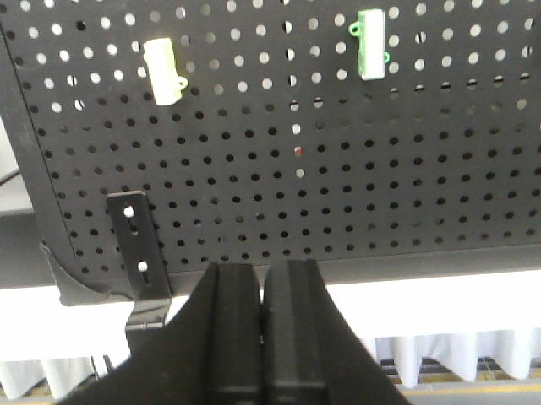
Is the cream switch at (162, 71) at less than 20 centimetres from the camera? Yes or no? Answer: No
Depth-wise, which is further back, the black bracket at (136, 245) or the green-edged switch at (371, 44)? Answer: The black bracket
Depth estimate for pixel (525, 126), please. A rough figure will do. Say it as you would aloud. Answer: Twenty-eight centimetres
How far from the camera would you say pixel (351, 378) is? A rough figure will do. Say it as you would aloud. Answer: Seven centimetres
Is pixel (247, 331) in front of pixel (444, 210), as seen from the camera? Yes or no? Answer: Yes
